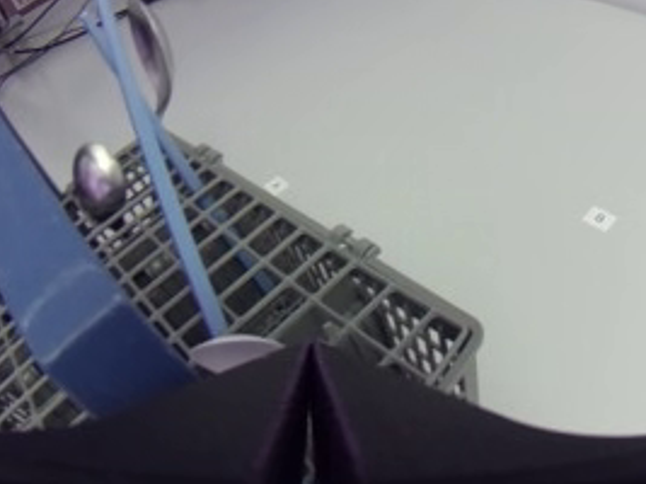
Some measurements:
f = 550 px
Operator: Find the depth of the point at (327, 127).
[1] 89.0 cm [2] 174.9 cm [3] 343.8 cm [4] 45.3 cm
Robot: 4
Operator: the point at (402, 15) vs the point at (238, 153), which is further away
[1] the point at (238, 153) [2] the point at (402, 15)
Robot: 2
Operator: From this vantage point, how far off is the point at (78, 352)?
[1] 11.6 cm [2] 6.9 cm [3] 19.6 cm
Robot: 2
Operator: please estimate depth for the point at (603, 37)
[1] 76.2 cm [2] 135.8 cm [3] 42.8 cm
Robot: 3
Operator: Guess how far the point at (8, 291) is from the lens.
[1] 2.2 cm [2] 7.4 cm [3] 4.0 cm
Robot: 2
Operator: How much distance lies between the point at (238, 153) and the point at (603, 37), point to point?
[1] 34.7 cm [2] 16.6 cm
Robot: 1
